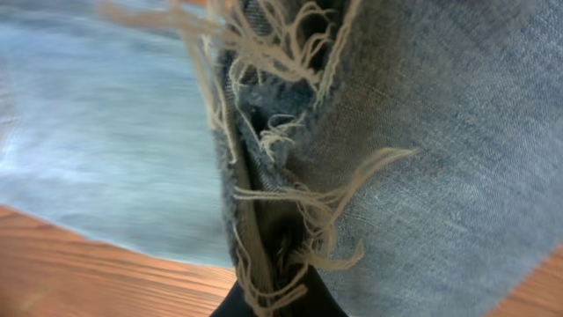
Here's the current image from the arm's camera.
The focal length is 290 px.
Quick sanity check: the point at x=62, y=234 more than 19 centimetres out from the camera? True or false? True
How far is the point at x=134, y=262 away from the point at x=122, y=294? Round it. Say it as you would aloud. Six centimetres
Calculate the distance from the point at x=159, y=268 to the point at x=223, y=290. Round it. Say it as you would aloud. Eight centimetres
Estimate depth: the point at x=223, y=290. Round it. Say it as you would aloud. Thirty-two centimetres
Is the point at x=15, y=248 less than 10 centimetres from the camera? True or false? False
Find the depth of the point at x=122, y=294. Round it. Say it as you would aloud. Thirty-five centimetres
How far off is the point at x=159, y=268 from whoever took this picture? Round it. Say it as you would aloud. Thirty-two centimetres
i need the depth for the point at x=61, y=265
Round it. Say it as you would aloud. Thirty-five centimetres
